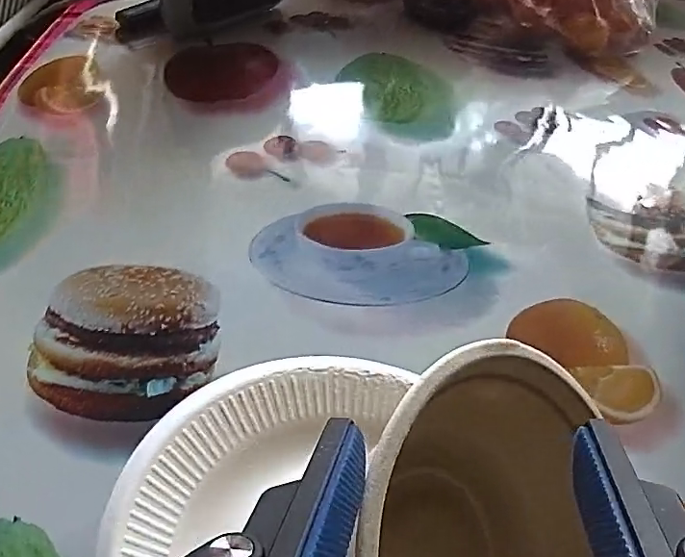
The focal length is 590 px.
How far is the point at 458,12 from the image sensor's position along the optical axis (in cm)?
46.0

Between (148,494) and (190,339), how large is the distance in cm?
8.8

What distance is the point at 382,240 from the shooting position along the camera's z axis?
307 millimetres

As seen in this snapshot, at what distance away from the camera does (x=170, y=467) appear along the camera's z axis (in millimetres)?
195

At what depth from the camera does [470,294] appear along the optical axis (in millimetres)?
288

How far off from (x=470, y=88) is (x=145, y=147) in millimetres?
230

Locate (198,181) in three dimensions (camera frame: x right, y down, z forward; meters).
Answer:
(-0.082, -0.054, 0.326)

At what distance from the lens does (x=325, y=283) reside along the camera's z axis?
0.287 metres

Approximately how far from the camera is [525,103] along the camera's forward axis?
404 mm

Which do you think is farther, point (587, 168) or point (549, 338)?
point (587, 168)

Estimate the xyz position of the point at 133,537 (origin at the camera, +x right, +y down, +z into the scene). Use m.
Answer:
(-0.075, 0.086, 0.180)

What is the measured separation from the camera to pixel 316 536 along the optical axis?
0.087 meters

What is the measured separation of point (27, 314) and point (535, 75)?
392 mm

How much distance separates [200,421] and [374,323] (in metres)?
0.101

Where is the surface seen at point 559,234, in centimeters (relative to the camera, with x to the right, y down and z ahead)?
(12.2, -2.6, 31.9)

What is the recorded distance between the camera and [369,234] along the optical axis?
1.012ft

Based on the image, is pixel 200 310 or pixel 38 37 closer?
pixel 200 310

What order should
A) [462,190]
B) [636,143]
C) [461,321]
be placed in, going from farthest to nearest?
[636,143]
[462,190]
[461,321]

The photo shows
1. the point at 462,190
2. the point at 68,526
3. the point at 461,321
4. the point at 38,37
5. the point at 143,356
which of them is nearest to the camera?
the point at 68,526

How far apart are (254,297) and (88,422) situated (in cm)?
9.8

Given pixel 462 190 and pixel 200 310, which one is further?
pixel 462 190

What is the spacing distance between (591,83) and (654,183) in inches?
4.94

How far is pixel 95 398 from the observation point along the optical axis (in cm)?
24.1
